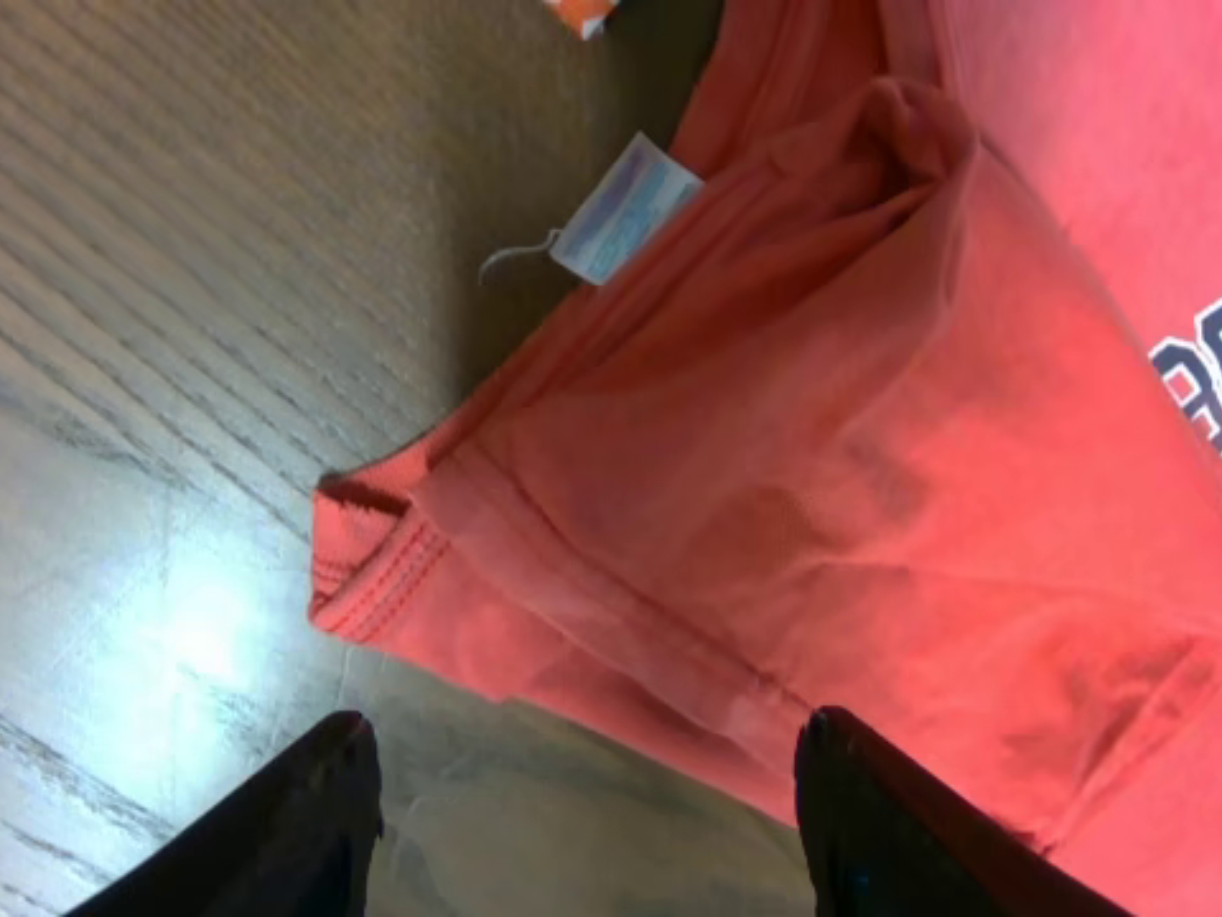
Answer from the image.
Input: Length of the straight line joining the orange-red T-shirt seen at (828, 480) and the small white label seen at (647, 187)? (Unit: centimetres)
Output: About 7.8 cm, straight-line.
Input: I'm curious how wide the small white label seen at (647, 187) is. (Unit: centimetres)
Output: Maybe 1.5 cm.
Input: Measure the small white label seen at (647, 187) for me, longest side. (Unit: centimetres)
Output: 3.3 cm end to end.
